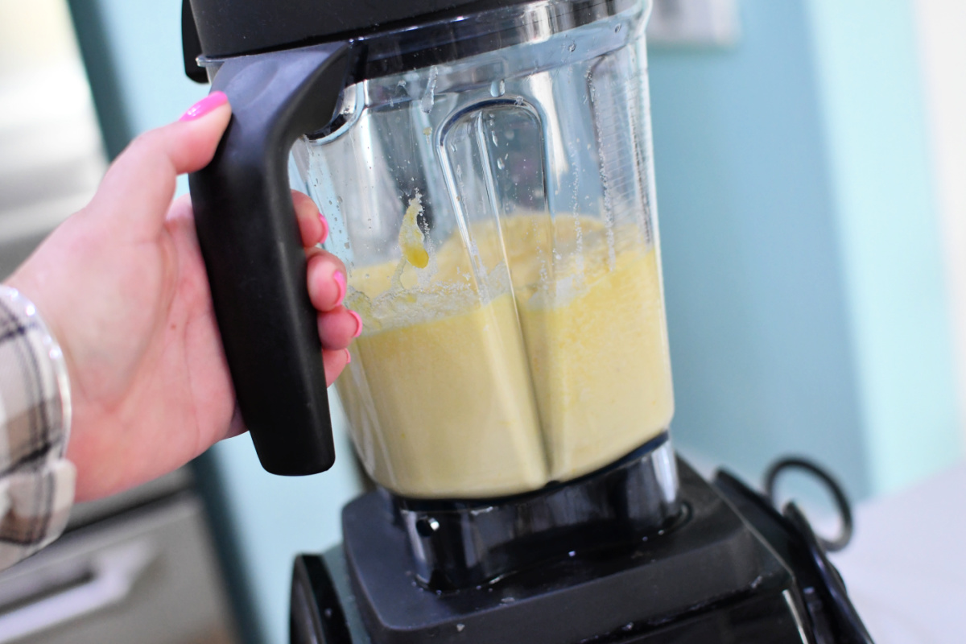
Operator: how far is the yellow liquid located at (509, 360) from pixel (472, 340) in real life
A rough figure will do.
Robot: 20 mm
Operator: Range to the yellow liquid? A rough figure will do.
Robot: 554 mm
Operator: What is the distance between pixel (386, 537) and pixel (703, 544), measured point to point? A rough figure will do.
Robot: 148 mm
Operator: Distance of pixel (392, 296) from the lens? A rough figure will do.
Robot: 550 mm
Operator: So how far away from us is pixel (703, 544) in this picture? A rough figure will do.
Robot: 560 mm
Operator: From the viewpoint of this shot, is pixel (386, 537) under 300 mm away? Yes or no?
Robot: no
